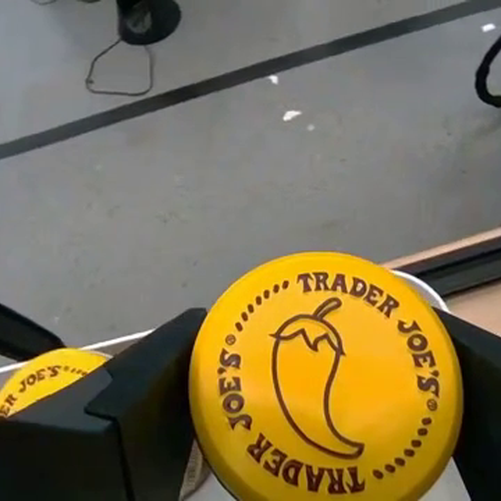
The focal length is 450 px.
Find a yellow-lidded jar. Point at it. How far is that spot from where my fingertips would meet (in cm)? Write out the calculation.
Where the fingertips would meet: pixel (307, 333), depth ≈ 11.0 cm
Yellow-lidded jar: pixel (324, 376), depth ≈ 7.6 cm
Forward = object depth - fingertip depth = 7.6 - 11.0 = -3.4 cm
Right of the fingertips ≈ 0.0 cm
Down from the fingertips ≈ 0.1 cm
Straight-line distance = √(forward² + right² + down²) = √((-3.4)² + 0.0² + 0.1²) = 3.4 cm
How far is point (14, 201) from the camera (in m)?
1.45
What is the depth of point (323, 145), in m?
1.35
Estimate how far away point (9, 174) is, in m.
1.50
